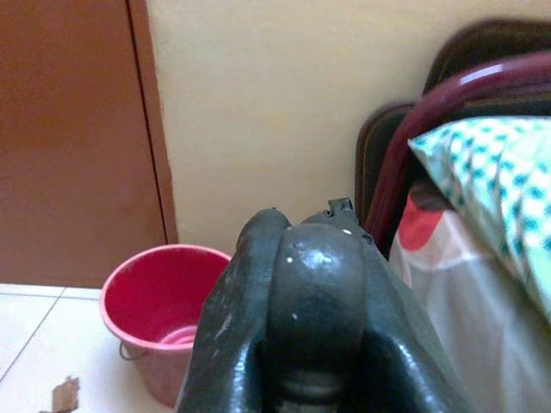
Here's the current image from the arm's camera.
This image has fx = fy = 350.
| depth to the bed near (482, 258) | 17 inches |
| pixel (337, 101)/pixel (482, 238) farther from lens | pixel (337, 101) |
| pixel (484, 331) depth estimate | 16 inches |
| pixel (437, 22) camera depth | 24 inches |
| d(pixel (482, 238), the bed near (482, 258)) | 1 inch |
